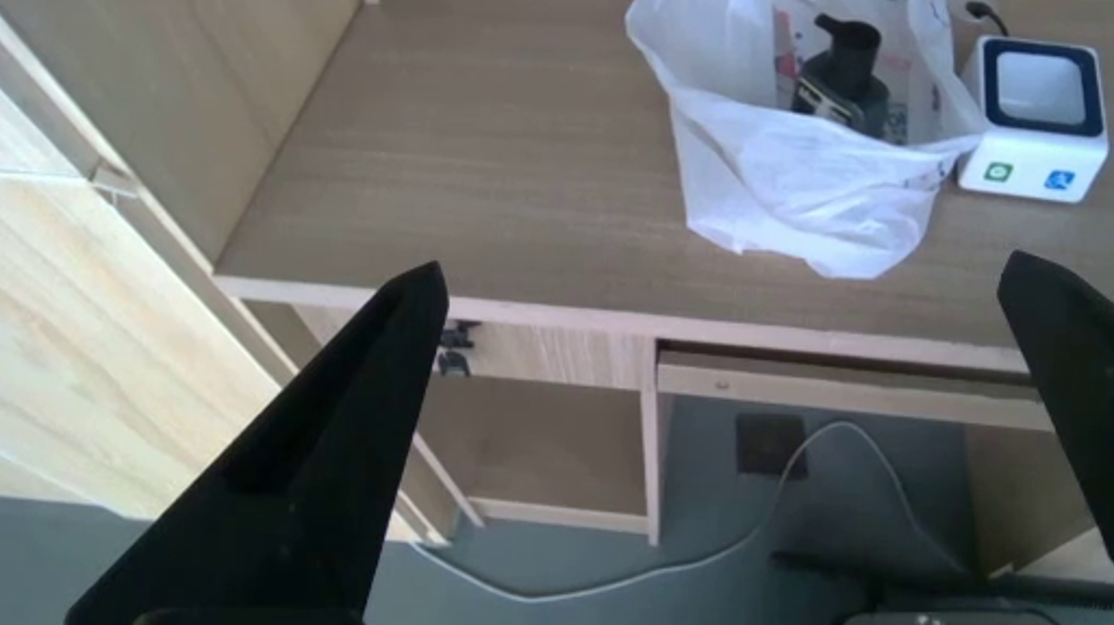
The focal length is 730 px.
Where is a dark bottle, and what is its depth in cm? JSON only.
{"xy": [839, 94], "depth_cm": 46.7}
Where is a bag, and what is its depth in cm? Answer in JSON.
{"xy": [815, 192], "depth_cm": 44.9}
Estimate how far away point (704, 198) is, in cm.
48.3
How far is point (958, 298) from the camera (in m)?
0.492
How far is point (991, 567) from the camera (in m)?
1.007
